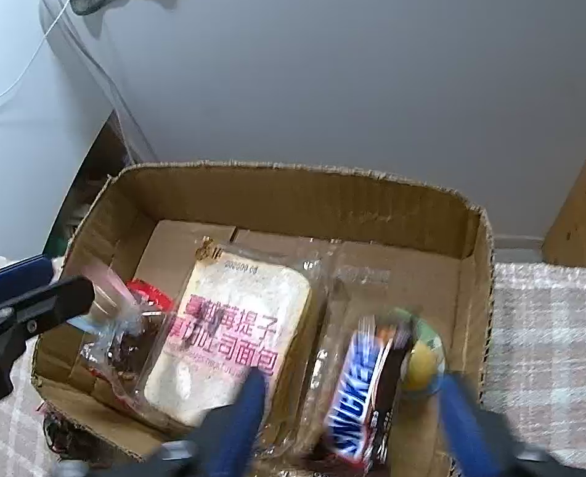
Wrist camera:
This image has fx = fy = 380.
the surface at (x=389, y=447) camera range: 18.0 cm
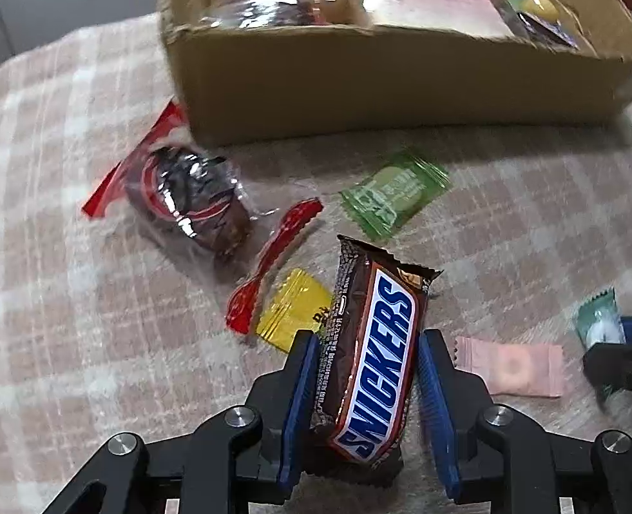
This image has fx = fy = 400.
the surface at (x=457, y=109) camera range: 16.3 cm
